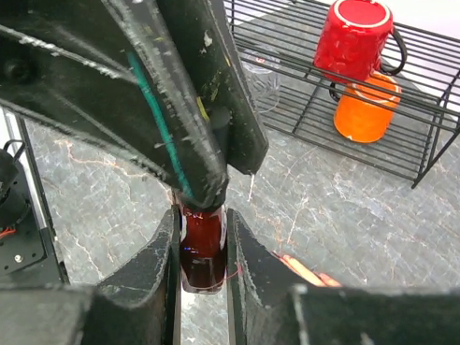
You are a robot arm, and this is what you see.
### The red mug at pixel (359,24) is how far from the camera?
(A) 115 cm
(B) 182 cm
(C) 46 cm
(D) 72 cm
(C)

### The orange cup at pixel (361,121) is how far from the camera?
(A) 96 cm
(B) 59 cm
(B)

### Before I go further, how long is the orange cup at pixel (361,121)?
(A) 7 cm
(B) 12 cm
(B)

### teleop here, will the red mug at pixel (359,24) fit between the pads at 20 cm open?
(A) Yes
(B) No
(A)

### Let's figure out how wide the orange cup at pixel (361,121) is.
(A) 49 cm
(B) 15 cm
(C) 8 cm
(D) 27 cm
(C)

